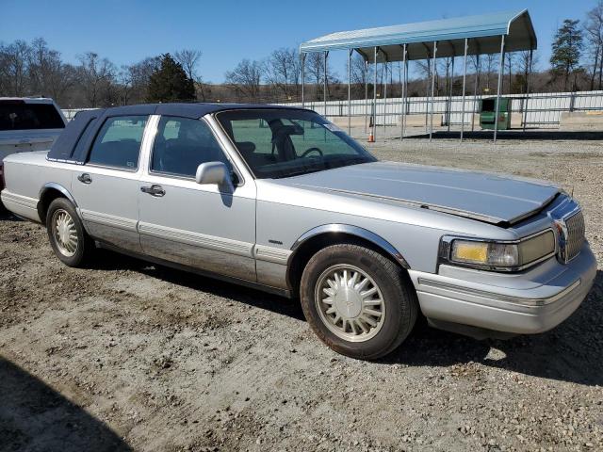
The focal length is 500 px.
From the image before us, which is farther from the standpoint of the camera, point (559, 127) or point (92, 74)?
point (92, 74)

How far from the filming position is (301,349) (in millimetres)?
3471

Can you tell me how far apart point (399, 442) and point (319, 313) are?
3.54ft

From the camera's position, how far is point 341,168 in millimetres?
4090

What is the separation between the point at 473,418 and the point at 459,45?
2478 centimetres

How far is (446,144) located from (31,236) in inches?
662

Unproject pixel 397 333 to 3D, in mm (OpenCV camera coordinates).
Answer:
(586, 661, 3057)

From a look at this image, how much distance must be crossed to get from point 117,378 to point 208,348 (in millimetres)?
627

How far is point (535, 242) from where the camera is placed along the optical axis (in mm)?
2857

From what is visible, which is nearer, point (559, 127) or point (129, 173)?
point (129, 173)

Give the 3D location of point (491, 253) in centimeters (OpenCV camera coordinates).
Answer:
(104, 15, 272)

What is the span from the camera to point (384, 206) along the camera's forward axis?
307 centimetres

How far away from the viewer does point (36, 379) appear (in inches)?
124

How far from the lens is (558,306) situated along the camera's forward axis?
110 inches

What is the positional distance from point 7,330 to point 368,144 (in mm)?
18366

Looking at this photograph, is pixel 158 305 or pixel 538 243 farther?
pixel 158 305

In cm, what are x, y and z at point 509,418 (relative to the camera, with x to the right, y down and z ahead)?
(111, 103, 266)

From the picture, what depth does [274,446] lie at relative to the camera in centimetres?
250

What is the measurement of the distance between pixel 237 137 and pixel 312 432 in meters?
2.27

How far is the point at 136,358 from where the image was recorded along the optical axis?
338 cm

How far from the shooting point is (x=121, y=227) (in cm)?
450

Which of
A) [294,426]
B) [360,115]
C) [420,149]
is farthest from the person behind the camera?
[360,115]

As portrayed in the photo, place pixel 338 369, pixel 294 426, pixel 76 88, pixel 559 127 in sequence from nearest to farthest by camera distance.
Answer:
pixel 294 426
pixel 338 369
pixel 559 127
pixel 76 88
